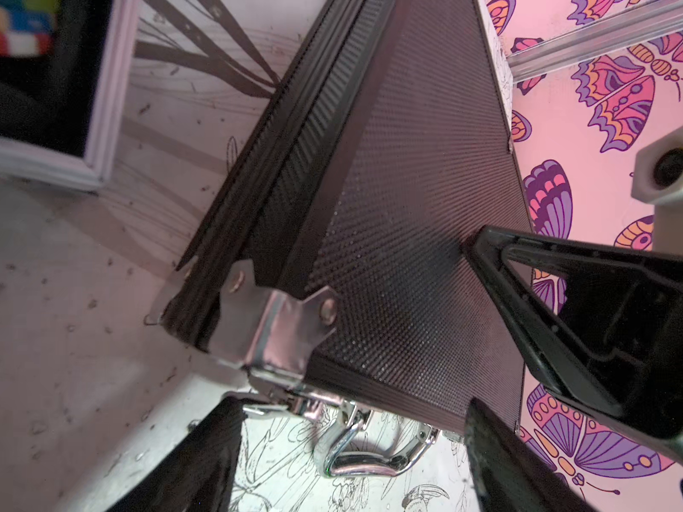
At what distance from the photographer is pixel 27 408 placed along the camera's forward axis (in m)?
0.08

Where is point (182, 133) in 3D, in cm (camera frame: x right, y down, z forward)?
(-5.6, -4.1, 10.5)

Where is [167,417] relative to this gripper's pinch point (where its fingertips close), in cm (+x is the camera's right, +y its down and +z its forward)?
(-6.5, 0.4, 0.8)

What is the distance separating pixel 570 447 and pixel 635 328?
45.5cm

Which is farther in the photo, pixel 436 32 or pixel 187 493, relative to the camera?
pixel 436 32

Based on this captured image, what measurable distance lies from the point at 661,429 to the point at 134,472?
17.7cm

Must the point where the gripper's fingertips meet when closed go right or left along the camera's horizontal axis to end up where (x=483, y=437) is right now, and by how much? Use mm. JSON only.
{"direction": "right", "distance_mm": 36}

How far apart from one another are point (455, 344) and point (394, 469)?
11.3 cm

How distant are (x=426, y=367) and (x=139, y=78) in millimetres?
139

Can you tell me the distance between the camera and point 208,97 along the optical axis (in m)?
0.11

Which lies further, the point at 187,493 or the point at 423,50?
the point at 423,50

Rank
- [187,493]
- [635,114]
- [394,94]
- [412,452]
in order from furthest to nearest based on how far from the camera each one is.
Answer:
[635,114] > [412,452] > [394,94] > [187,493]

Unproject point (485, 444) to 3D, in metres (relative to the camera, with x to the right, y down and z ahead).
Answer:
(0.041, 0.050, 0.079)

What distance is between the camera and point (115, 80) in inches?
2.61

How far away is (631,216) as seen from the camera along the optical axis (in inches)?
16.11

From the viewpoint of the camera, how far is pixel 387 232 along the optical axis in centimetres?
9.3

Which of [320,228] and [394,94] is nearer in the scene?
[320,228]

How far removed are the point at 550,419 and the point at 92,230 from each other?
1.937 feet

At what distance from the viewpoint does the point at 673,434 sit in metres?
0.09

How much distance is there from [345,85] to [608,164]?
55.4 centimetres

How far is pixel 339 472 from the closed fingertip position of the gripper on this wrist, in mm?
91

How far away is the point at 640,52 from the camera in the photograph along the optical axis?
16.14 inches

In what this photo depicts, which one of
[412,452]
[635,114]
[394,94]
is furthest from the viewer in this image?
[635,114]

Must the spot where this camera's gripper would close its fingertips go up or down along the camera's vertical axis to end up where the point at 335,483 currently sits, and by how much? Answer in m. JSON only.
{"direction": "down", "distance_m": 0.074}

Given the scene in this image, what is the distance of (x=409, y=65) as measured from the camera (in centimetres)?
10.4

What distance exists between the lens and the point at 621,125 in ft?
1.39

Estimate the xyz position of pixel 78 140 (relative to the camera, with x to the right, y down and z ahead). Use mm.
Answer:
(-56, -23, 64)
